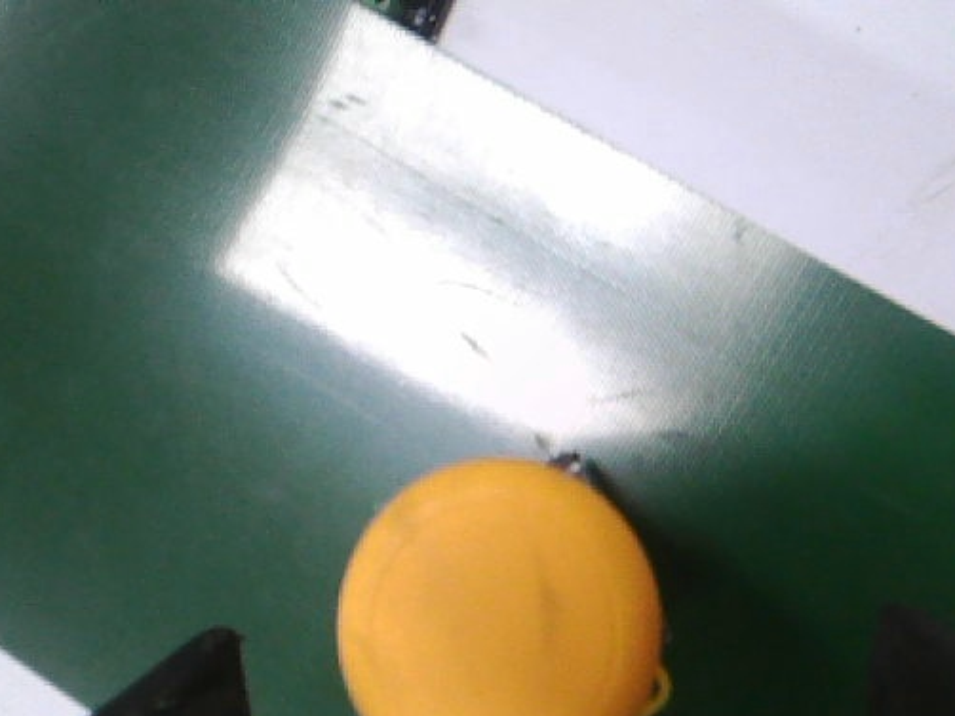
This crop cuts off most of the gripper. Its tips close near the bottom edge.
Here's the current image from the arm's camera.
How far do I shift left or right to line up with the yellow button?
0.9 cm to the left
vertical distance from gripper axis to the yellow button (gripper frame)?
1.1 cm up
